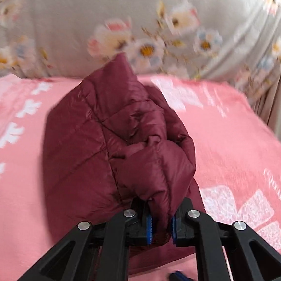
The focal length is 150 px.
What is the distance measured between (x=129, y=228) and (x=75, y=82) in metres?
0.693

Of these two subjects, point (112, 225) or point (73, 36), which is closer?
point (112, 225)

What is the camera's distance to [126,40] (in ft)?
1.677

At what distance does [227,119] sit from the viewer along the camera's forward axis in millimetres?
551

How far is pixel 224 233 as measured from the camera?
5.8 cm

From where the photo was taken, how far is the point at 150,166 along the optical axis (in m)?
0.082

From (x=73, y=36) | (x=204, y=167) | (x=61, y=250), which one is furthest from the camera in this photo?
(x=73, y=36)

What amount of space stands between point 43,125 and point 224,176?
52.7 centimetres

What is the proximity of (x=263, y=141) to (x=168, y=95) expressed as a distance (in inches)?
18.33

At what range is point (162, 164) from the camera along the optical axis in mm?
83

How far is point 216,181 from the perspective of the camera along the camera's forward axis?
0.303 meters

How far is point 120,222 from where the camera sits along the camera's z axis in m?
0.067

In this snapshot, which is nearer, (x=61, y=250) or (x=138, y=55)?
(x=61, y=250)

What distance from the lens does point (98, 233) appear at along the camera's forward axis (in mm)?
67

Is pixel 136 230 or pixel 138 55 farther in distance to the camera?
pixel 138 55

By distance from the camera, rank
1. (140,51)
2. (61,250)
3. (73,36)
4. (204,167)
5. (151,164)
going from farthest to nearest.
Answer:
1. (140,51)
2. (73,36)
3. (204,167)
4. (151,164)
5. (61,250)

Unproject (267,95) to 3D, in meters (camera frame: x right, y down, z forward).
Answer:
(0.792, -0.305, 0.667)

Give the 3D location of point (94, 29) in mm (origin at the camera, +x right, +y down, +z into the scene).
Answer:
(-195, -420, 442)

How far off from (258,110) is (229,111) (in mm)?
399

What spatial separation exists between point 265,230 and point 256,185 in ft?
0.443

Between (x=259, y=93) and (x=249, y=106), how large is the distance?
0.418ft

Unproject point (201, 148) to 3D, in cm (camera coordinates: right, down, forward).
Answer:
(16.6, 2.2, 38.6)

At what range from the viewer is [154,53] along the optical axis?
605mm
